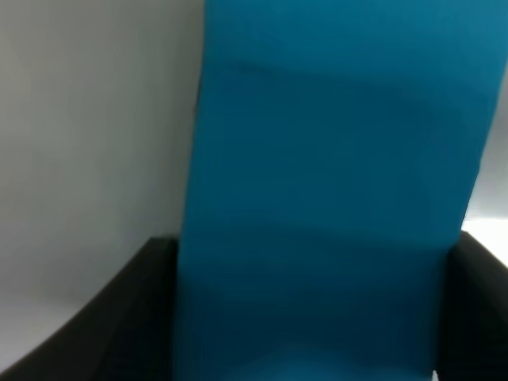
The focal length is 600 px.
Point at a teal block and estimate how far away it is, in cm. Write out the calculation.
Pixel: (357, 131)
Opposite edges: (195, 125), (481, 153)
Apparent size = sqrt((481 - 195)^2 + (153 - 125)^2) = 287 px
Actual size: about 5.0 cm
Depth = focal length * actual size / apparent size = 600 * 5.0 / 287 = 10.5 cm
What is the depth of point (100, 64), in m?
0.11
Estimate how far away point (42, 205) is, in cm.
11.7
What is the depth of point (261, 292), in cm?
11.0
